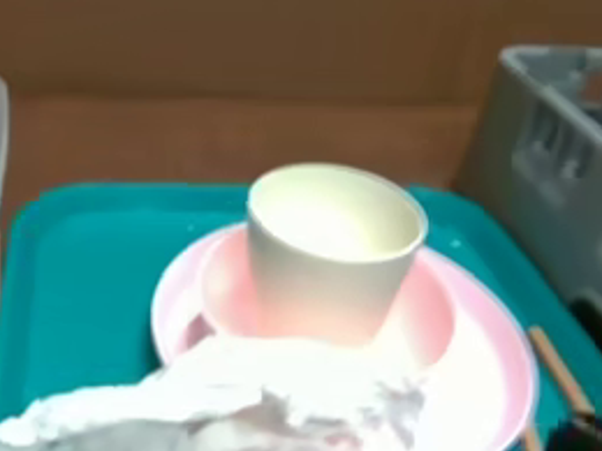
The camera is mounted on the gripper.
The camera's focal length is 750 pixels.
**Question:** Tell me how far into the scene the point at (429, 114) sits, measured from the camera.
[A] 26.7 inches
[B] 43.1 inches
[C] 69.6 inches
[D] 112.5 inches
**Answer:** [A] 26.7 inches

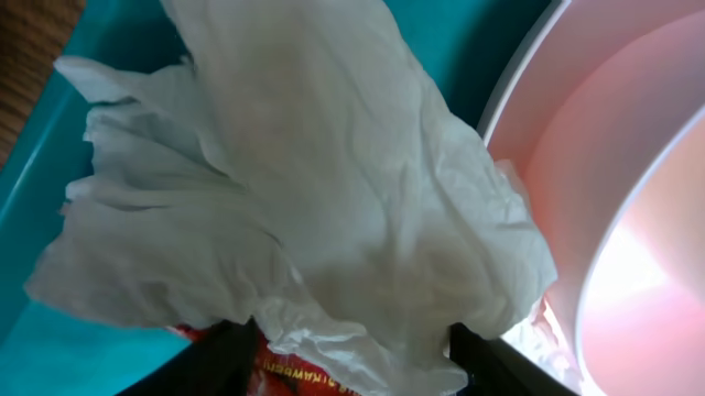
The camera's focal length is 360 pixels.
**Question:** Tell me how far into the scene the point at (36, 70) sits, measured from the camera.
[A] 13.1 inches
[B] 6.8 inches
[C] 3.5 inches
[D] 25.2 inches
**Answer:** [C] 3.5 inches

